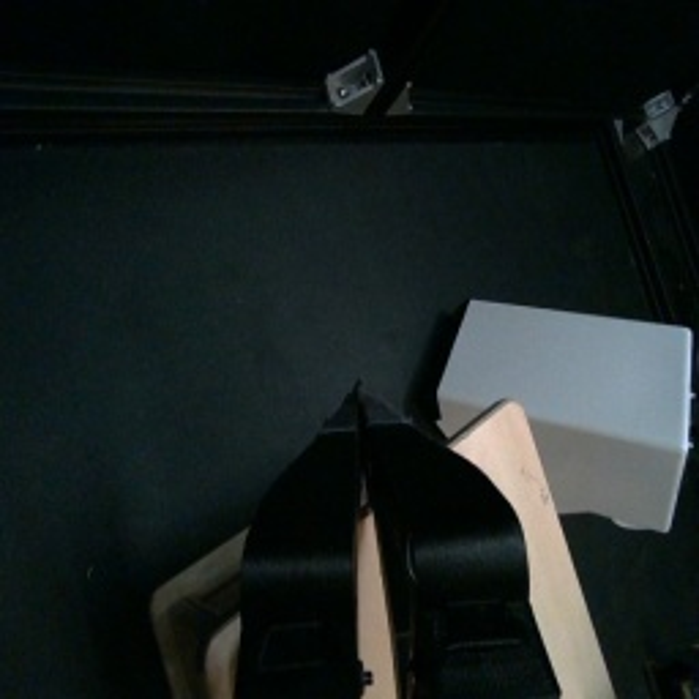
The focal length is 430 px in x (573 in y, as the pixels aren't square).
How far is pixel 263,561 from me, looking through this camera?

7 centimeters.

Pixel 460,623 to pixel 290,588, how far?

3 centimeters.

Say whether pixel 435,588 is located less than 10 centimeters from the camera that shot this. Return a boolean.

True

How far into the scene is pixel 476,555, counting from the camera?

7 centimeters.

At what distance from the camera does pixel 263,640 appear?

7 centimeters.

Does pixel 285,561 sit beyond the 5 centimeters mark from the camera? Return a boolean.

True

